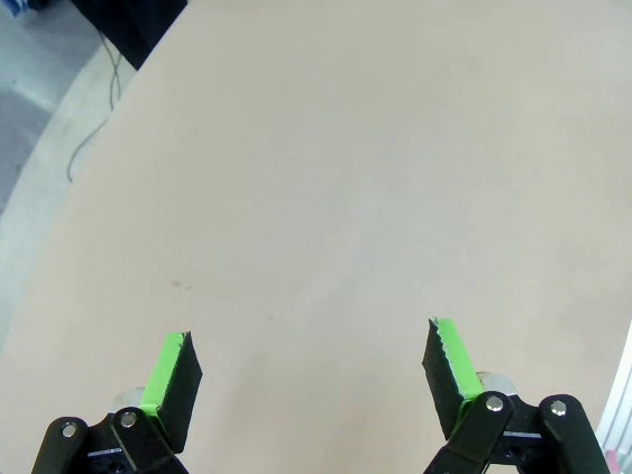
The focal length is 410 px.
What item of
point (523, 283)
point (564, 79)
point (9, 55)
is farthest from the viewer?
point (9, 55)

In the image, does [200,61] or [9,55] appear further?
[9,55]

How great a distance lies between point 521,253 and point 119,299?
0.39 metres

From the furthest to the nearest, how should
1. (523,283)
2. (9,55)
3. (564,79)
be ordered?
(9,55) → (564,79) → (523,283)

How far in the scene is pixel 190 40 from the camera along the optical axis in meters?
0.44

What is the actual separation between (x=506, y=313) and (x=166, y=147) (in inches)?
14.79

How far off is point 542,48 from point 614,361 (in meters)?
0.37

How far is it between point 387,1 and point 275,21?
0.14 meters

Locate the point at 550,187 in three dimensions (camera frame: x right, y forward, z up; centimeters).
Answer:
(23.9, 36.5, 5.0)

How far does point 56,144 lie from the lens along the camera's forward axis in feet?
4.95

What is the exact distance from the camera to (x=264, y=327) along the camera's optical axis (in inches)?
13.79

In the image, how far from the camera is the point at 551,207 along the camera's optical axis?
14.15 inches

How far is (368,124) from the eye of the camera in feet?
1.30

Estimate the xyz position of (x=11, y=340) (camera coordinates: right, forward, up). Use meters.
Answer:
(-0.343, 0.359, -0.119)

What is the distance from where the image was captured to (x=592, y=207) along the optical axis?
0.36m

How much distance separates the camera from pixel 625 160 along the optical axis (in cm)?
36.6

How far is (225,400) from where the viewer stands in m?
0.34

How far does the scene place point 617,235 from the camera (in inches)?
13.62

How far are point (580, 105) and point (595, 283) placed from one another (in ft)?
0.68

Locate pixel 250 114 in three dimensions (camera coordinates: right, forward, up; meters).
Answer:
(-0.067, 0.408, 0.128)

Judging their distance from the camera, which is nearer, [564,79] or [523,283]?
[523,283]

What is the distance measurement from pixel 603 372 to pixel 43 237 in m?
1.77

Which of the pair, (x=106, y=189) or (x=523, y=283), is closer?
(x=523, y=283)
